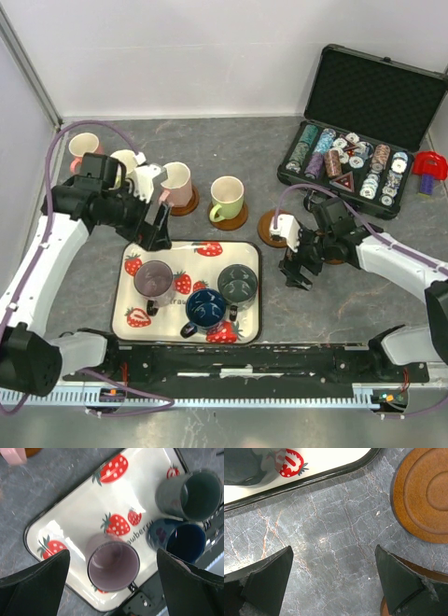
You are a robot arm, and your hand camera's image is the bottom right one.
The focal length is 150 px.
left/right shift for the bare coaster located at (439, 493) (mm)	right: 111
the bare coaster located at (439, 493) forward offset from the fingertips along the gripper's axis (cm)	5
